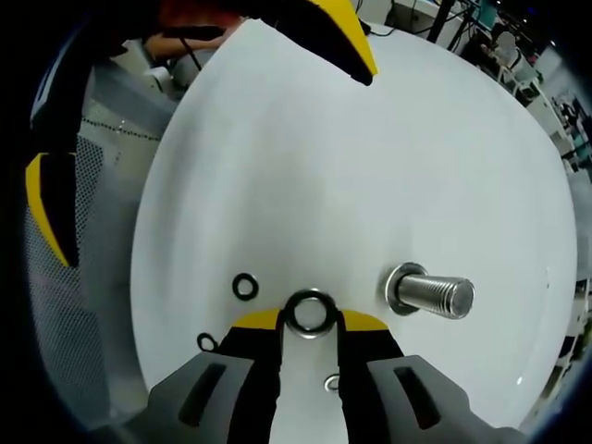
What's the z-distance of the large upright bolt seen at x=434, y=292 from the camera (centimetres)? It's about 7.2 centimetres away.
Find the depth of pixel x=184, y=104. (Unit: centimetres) It's 16.1 centimetres away.
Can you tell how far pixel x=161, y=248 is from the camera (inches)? Estimated at 5.2 inches.
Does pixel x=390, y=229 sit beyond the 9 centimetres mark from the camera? Yes
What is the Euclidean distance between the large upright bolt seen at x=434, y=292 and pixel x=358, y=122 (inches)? About 5.6 inches apart.
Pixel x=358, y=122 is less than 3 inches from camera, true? No
